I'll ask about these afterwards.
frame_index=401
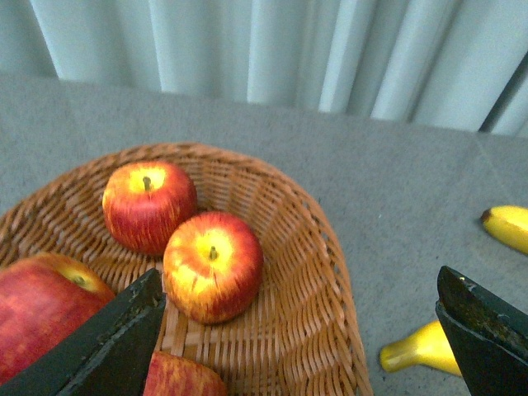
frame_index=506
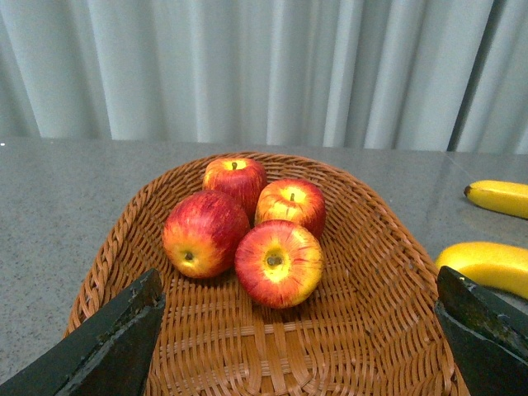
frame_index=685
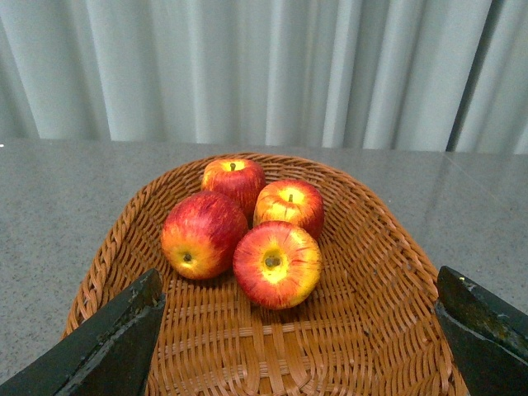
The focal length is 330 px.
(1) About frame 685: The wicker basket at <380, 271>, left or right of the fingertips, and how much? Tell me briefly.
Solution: 0.087 m right, more or less.
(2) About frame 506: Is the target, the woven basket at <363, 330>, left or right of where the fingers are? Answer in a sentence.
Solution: Pretty sure it's right.
